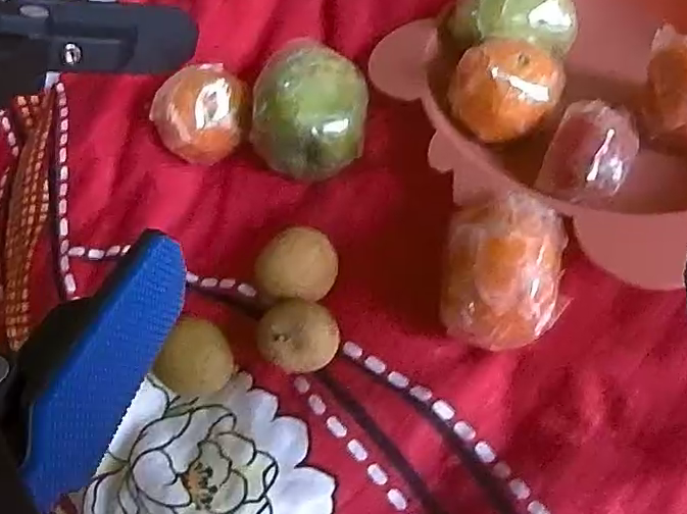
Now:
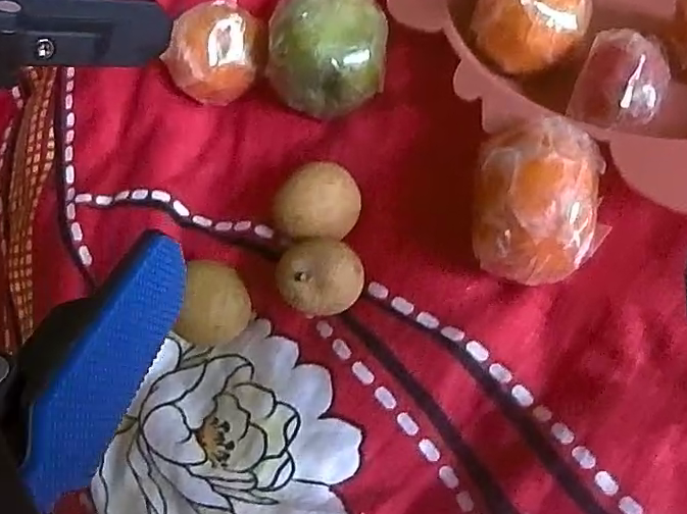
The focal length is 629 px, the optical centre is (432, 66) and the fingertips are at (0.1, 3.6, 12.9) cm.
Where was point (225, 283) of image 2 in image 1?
[209, 338]
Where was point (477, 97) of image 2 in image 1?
[449, 169]
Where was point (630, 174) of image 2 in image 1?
[591, 249]
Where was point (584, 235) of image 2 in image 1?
[544, 306]
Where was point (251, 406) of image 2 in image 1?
[233, 453]
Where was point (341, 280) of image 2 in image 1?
[318, 340]
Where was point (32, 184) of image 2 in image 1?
[27, 235]
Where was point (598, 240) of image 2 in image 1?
[559, 310]
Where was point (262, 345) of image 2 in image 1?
[244, 397]
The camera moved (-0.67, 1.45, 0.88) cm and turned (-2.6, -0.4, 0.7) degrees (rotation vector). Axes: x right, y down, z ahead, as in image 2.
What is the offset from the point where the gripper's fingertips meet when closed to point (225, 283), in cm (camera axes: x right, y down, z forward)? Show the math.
Same point in image 1: (209, 338)
Lens distortion: too large to triangulate
Depth ~ 16.4 cm
Right of the camera ~ -5.9 cm
Down from the camera ~ 6.2 cm
Offset = (right, down, depth) - fingertips = (-5.9, 6.2, 16.4) - (0.1, 3.6, 12.9) = (-6.0, 2.6, 3.5) cm
Between the fingers? no
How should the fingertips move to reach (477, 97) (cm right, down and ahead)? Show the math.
Same point in image 1: (449, 169)
Lens distortion: small
With the camera's turn undone = (449, 169) rotated by (2.6, 0.4, -0.7) degrees = (454, 140)
Shift in y = 140 - 97 = 43 px
Pixels from centre = 140 - 66 = 74 px
Depth = (focal length * move down - pixels from centre * move ahead) / shift = (629 * 1.45 - 74 * 0.88) / 43 = (912.05 - 65.12) / 43 = 846.93 / 43 = 19.7 cm
Right of the camera = (x - centre x) * depth / focal length = (477 - 432) * 19.7 / 629 = 1.4 cm
Down from the camera = (y - centre y) * depth / focal length = (97 - 66) * 19.7 / 629 = 1.0 cm
Offset = (right, down, depth) - fingertips = (1.4, 1.0, 19.7) - (0.1, 3.6, 12.9) = (1.3, -2.6, 6.8) cm
Between the fingers? no
